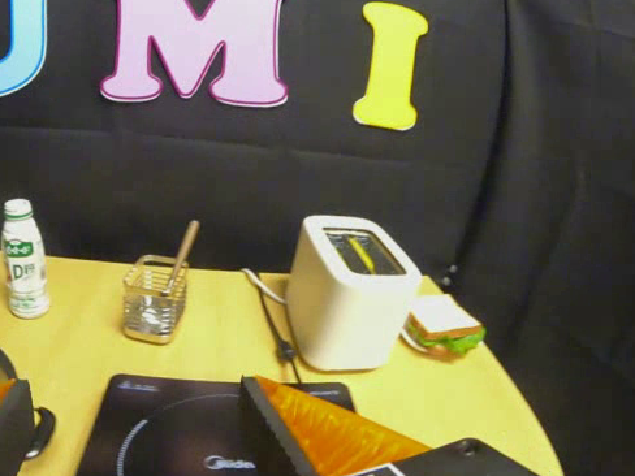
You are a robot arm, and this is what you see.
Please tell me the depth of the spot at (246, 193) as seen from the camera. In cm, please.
I'd estimate 92.2 centimeters.
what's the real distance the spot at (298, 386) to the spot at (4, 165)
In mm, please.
About 778 millimeters, straight-line.
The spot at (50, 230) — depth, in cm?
About 80.0 centimeters.
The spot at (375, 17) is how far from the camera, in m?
Its depth is about 0.854 meters.
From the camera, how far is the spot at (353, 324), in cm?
Its depth is about 54.5 centimeters.
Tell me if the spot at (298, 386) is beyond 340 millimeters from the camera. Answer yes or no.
yes
